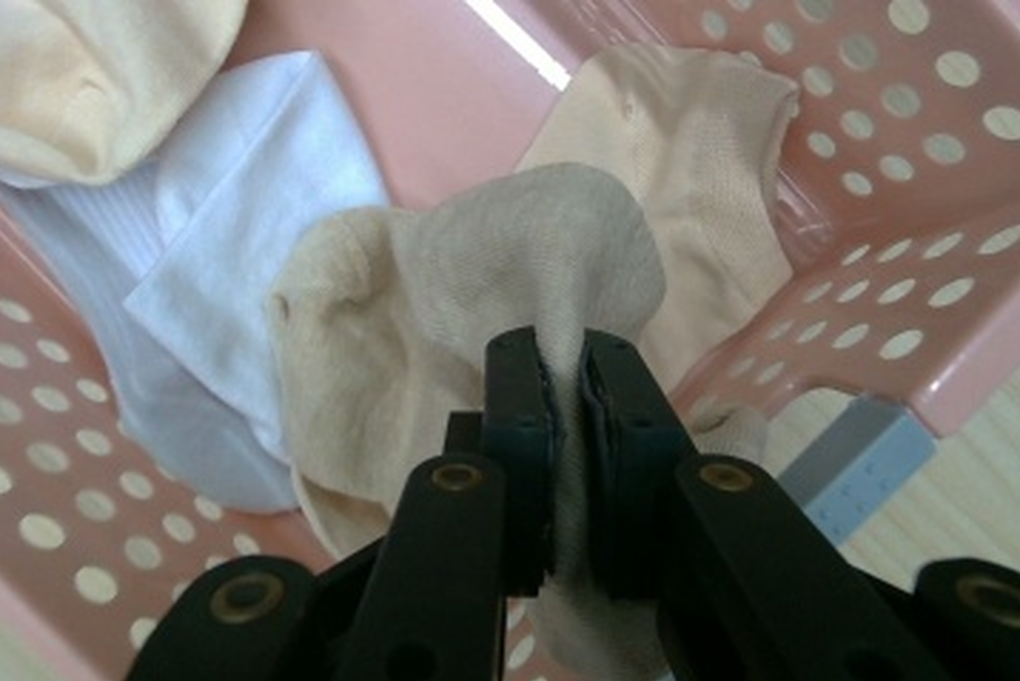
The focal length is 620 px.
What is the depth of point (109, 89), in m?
0.161
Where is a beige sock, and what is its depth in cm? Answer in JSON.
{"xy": [670, 115], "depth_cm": 18.2}
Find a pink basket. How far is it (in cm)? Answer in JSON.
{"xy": [944, 212], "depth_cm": 14.9}
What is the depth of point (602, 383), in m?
0.088
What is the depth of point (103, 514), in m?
0.138
